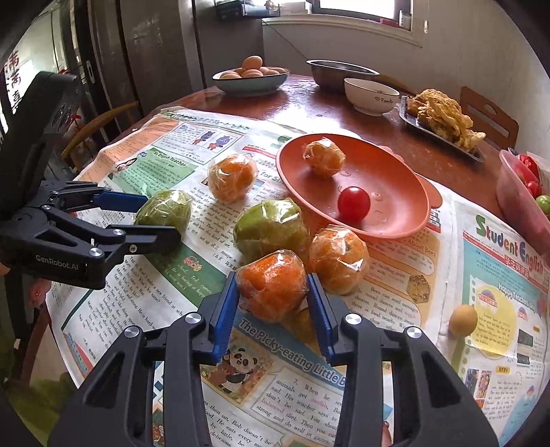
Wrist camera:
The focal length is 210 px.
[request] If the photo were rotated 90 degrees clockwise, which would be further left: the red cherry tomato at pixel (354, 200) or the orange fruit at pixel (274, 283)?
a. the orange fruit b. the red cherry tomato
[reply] a.
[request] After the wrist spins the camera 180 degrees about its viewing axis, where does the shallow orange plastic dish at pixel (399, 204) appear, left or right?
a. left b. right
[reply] a.
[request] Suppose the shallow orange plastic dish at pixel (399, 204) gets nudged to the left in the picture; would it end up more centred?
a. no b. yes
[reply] b.
